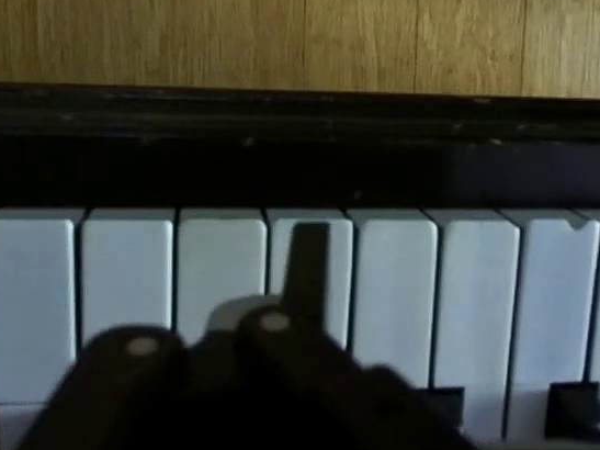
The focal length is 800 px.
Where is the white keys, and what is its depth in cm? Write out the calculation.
Location: (474, 283)
Opposite edges: (437, 324), (511, 331)
Span in pixels = √((511 - 437)² + (331 - 324)²) = 74 px
Physical span ≈ 2.1 cm
Distance from the camera = focal length · physical span / span in pixels = 800 · 2.1 / 74 = 22.7 cm
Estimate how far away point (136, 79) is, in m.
0.912
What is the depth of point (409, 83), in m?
0.969
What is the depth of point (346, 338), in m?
0.215
